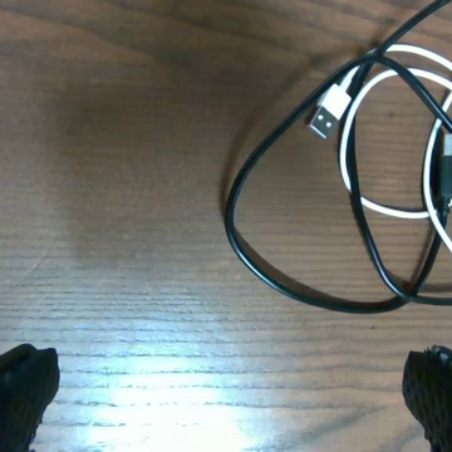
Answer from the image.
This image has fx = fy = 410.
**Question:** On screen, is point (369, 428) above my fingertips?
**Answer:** no

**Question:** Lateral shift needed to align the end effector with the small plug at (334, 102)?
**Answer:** right: 5.3 cm

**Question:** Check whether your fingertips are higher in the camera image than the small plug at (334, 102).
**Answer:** no

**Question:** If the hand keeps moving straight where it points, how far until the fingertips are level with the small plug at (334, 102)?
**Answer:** 14.8 cm

